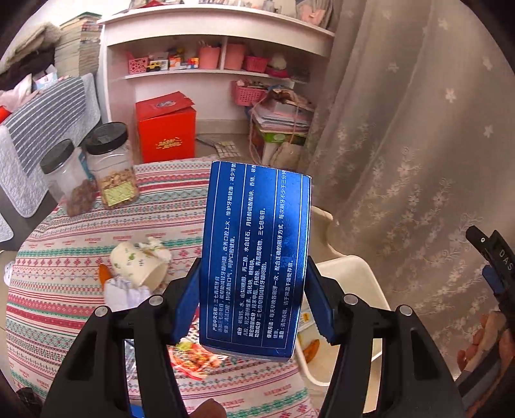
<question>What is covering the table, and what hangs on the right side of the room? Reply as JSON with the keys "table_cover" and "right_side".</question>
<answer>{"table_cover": "striped patterned cloth", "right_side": "grey-beige curtain with a floral pattern"}</answer>
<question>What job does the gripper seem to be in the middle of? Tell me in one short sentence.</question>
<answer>It seems to be picking up items from a cluttered table, perhaps to put them in the container beside it.</answer>
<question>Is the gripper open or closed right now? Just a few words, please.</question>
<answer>Closed around an object</answer>
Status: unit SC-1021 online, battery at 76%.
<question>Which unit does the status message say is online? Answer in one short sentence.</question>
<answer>The status message says unit SC-1021 is online.</answer>
